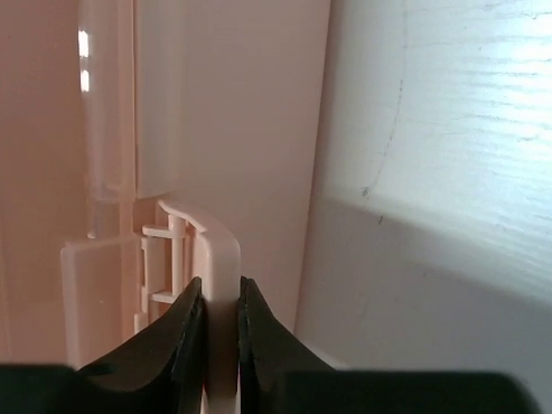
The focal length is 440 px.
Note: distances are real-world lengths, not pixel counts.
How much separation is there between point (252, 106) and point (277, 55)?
2.6 cm

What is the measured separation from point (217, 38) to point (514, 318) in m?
0.160

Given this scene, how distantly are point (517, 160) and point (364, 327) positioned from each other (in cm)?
10.2

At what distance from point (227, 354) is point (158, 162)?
90mm

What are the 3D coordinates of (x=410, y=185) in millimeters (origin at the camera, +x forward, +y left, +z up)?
(190, -56, 9)

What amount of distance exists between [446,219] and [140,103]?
5.06 inches

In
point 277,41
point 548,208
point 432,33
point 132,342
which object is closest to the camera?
point 132,342

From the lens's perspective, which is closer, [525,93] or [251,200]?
[525,93]

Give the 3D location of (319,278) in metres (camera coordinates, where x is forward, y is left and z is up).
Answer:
(0.234, -0.023, -0.038)

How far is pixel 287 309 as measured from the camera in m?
0.245

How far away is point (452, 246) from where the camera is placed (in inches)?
7.05

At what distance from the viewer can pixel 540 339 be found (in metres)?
0.158

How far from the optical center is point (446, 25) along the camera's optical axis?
0.568 feet

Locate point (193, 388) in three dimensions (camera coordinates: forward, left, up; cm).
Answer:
(8.5, 1.7, -3.7)

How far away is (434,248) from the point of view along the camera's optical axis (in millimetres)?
185

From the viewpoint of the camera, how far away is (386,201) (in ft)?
0.653

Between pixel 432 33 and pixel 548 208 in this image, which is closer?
pixel 548 208

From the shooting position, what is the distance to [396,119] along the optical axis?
192 millimetres

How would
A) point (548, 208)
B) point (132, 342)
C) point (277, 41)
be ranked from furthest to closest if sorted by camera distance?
point (277, 41) > point (548, 208) > point (132, 342)

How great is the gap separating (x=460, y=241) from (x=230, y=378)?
0.356ft

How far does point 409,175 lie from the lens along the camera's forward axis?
0.190 m

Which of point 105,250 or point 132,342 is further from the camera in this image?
point 105,250

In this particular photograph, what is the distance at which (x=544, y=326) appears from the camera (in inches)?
6.17
